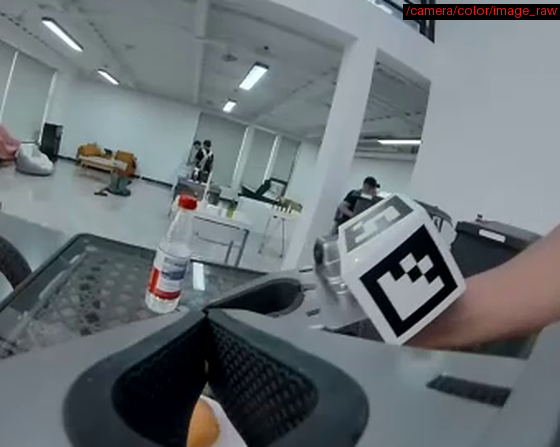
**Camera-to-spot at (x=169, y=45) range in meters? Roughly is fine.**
3.0 meters

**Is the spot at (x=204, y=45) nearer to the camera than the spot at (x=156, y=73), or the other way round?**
the spot at (x=204, y=45)

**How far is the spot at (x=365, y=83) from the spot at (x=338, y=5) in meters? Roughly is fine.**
0.7 meters

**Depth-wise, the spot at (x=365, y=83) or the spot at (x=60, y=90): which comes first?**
the spot at (x=365, y=83)

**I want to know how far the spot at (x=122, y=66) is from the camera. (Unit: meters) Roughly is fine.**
3.9 meters

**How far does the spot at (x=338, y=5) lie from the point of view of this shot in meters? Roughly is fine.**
1.8 meters

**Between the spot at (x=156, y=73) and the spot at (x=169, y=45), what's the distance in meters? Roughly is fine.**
1.5 meters

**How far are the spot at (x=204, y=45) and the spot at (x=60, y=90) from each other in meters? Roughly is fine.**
3.9 meters

